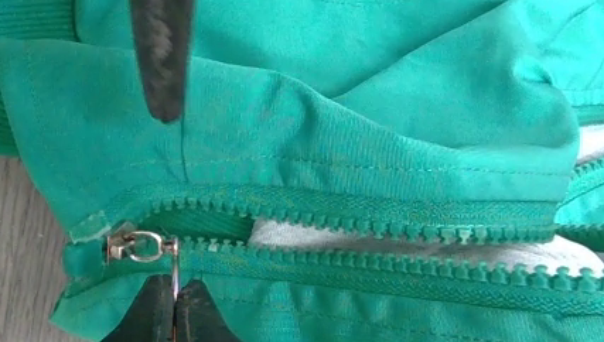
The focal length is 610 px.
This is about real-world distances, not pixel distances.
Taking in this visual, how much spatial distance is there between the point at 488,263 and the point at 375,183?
2.9 cm

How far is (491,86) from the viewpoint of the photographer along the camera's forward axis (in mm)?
183

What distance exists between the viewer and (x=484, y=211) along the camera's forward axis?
0.142 meters

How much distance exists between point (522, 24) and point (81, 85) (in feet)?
0.446

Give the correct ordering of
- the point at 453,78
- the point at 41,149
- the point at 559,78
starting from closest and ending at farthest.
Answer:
the point at 41,149
the point at 453,78
the point at 559,78

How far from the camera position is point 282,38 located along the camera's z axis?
19.3cm

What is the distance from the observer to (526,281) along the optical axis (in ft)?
0.393

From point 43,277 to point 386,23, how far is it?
0.454ft

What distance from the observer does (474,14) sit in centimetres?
21.8

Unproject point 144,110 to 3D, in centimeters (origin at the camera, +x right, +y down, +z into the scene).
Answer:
(-3.5, -1.4, 13.6)

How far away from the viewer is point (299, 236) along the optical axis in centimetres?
15.0

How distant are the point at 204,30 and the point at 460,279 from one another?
0.103 metres

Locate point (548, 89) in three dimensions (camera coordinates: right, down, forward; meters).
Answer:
(0.063, -0.021, 0.177)

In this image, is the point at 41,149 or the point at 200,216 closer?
the point at 41,149

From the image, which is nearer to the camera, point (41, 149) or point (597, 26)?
point (41, 149)

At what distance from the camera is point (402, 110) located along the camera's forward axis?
7.22 inches

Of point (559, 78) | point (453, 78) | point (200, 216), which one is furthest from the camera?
point (559, 78)

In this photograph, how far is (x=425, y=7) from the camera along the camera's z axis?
0.725ft

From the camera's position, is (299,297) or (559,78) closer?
(299,297)

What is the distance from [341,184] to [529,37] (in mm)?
89

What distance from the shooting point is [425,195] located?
0.456 feet

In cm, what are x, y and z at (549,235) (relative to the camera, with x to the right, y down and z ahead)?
(5.5, 1.5, 15.0)

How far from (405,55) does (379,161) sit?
0.223ft
